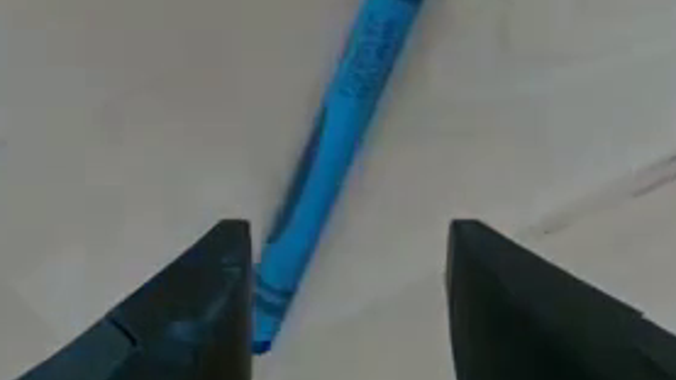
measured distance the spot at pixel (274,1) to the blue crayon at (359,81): 1.9 cm
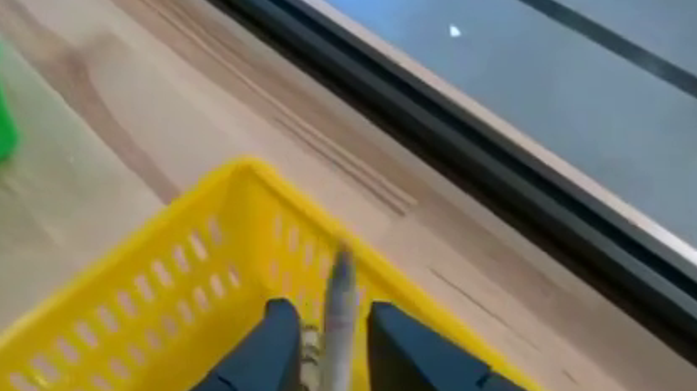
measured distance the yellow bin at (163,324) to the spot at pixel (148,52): 15.9 cm
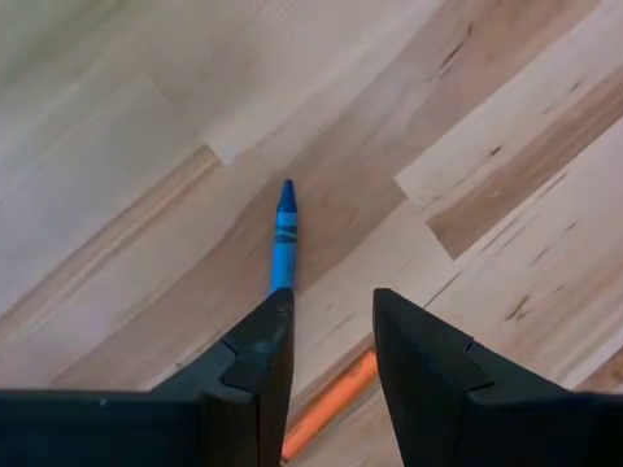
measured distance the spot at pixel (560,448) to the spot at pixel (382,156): 13.3 cm
